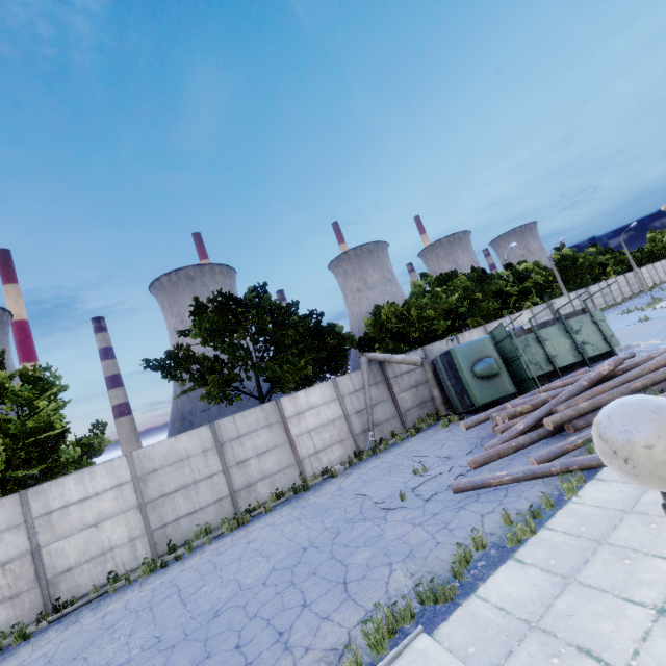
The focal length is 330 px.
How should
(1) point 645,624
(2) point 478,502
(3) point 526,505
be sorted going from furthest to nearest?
1. (2) point 478,502
2. (3) point 526,505
3. (1) point 645,624

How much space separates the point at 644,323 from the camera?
2419cm

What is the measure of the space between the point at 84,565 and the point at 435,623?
451 inches

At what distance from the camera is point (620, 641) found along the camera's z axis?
12.4 feet

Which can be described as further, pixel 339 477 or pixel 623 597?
pixel 339 477

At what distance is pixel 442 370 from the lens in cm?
1606

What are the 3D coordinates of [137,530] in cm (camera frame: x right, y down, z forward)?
(-668, 675, 1141)

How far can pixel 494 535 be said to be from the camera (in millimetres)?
6418

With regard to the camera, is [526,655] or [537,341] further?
[537,341]

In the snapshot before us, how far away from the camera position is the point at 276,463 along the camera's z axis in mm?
13977

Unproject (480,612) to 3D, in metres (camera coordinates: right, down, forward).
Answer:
(2.13, 4.04, 4.82)

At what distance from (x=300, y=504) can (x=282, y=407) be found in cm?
416

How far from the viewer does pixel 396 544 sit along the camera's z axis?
23.8 ft

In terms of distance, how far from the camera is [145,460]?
12.0 m

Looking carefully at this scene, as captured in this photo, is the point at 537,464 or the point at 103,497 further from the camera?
the point at 103,497

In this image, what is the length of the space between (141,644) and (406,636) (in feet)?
19.1

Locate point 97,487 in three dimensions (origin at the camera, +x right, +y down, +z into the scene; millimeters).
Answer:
(-7957, 5217, 11242)

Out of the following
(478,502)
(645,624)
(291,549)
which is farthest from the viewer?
(291,549)

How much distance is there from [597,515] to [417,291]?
758 inches

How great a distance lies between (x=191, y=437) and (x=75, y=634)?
5804 mm

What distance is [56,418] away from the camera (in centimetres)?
1259

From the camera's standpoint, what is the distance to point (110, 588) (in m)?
9.95

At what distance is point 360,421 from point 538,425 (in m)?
7.71
